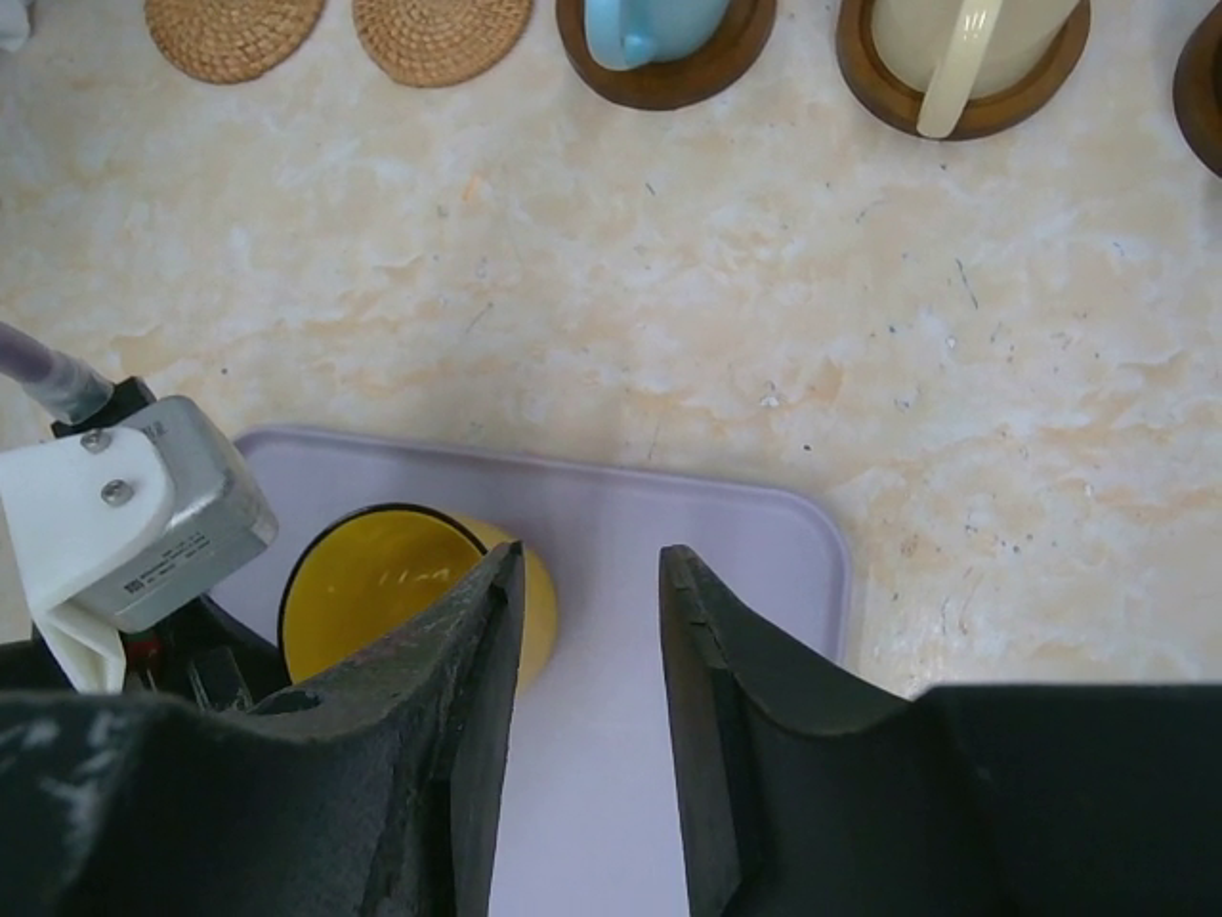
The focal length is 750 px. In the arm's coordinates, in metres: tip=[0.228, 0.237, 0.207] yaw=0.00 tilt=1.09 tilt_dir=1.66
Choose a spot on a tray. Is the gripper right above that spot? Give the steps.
Tray: at (587, 845)
Spot straight below the gripper: (671, 596)
Error right in the image ~ -0.038 m
Error up in the image ~ -0.106 m
Image right, in the arm's axes = (cos(yaw), sin(yaw)) = (cos(0.00), sin(0.00)) = (1.000, 0.000)
Image up, in the arm's axes = (-sin(yaw), cos(yaw)) = (0.000, 1.000)
Move = error right * image right + error up * image up = -0.038 * (1.000, 0.000) + (-0.106) * (0.000, 1.000) = (-0.038, -0.106) m
Target = tip + move = (0.228, 0.237) + (-0.038, -0.106) = (0.190, 0.131) m
Length of the move = sqrt((-0.038)**2 + (-0.106)**2) = 0.113 m
Lined up (within 0.02 m)? 0.113 >= 0.02, so no
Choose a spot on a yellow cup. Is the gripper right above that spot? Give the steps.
Yellow cup: at (392, 558)
Spot straight below the gripper: (671, 596)
Error right in the image ~ -0.114 m
Error up in the image ~ 0.015 m
Image right, in the arm's axes = (cos(yaw), sin(yaw)) = (cos(0.00), sin(0.00)) = (1.000, 0.000)
Image up, in the arm's axes = (-sin(yaw), cos(yaw)) = (0.000, 1.000)
Move = error right * image right + error up * image up = -0.114 * (1.000, 0.000) + 0.015 * (0.000, 1.000) = (-0.114, 0.015) m
Target = tip + move = (0.228, 0.237) + (-0.114, 0.015) = (0.114, 0.252) m
Length of the move = sqrt((-0.114)**2 + 0.015**2) = 0.115 m
Lined up (within 0.02 m)? 0.115 >= 0.02, so no
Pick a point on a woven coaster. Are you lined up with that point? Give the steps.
Woven coaster: at (218, 39)
Spot straight below the gripper: (671, 596)
Error right in the image ~ -0.241 m
Error up in the image ~ 0.301 m
Image right, in the arm's axes = (cos(yaw), sin(yaw)) = (cos(0.00), sin(0.00)) = (1.000, 0.000)
Image up, in the arm's axes = (-sin(yaw), cos(yaw)) = (0.000, 1.000)
Move = error right * image right + error up * image up = -0.241 * (1.000, 0.000) + 0.301 * (0.000, 1.000) = (-0.241, 0.301) m
Target = tip + move = (0.228, 0.237) + (-0.241, 0.301) = (-0.013, 0.538) m
Length of the move = sqrt((-0.241)**2 + 0.301**2) = 0.386 m
Lined up (within 0.02 m)? 0.386 >= 0.02, so no
